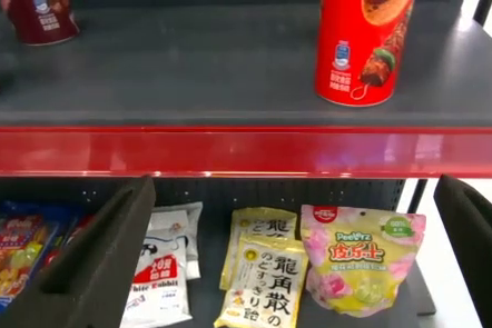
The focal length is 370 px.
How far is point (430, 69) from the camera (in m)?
0.33
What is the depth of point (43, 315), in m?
0.07
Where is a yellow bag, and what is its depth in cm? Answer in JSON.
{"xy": [262, 298], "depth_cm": 61.7}
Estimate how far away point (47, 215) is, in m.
0.75
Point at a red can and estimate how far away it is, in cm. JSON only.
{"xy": [363, 23], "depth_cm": 24.0}
